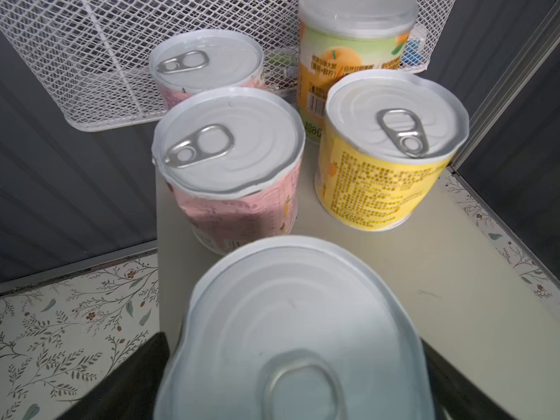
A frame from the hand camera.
[request] In three-dimensional space, how far apart are the surface at [180, 223] and the surface at [77, 365]?
[reply] About 18.0 in
[request] Say whether the surface at [77, 365] sits closer to the lens than the surface at [180, 223] does.
[reply] No
[request] Check whether the surface at [19, 343] lies at a greater depth than the surface at [412, 16].
[reply] Yes
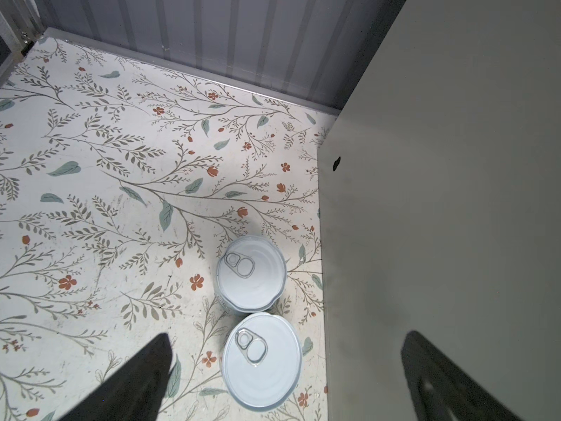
[request] In three-dimensional space, how far apart are the surface at [527, 332] and the surface at [430, 111]?
[reply] About 5.8 in
[request] Say whether the surface at [358, 305] sits closer to the lens than the surface at [527, 332] does.
[reply] No
[request] Check whether the surface at [430, 111] lies at a greater depth than the surface at [231, 221].
[reply] No
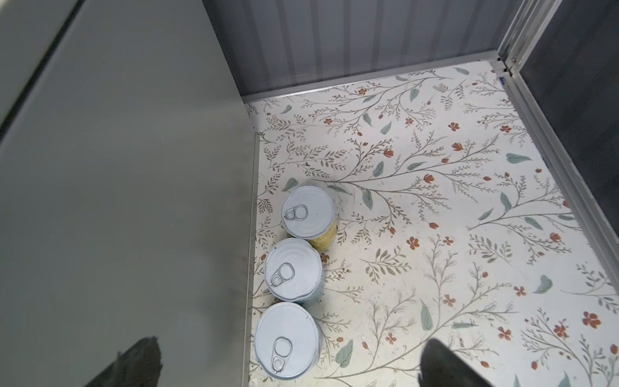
[request] In three-dimensional space, how far apart are the surface at [67, 245] and the surface at [357, 293]?
[reply] About 12.8 in
[request] Say whether the surface at [493, 164] sits closer to the lens than the surface at [357, 293] does.
[reply] No
[request] Check whether the surface at [417, 360] lies at a greater depth than the surface at [67, 245].
[reply] Yes
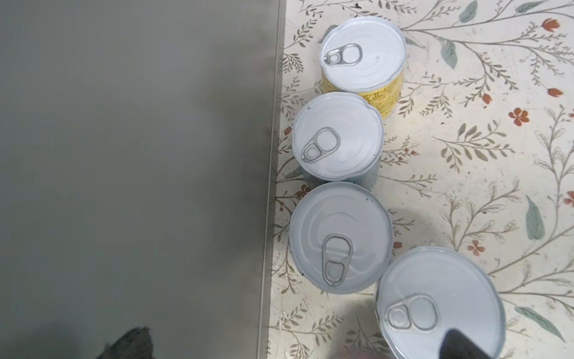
[request] In three-dimensional space, how far apart are the surface at [491, 43] and the surface at [326, 210]?
[reply] About 9.8 in
[request] Say whether the surface at [456, 234] sits closer to the lens than the surface at [491, 43] does.
[reply] Yes
[request] Check whether the surface at [326, 210] lies at a greater depth than the surface at [446, 7].
[reply] No
